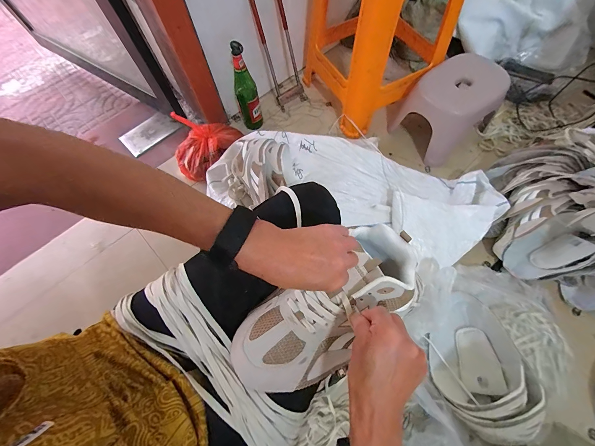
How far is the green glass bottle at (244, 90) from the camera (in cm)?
85.1
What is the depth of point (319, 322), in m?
0.30
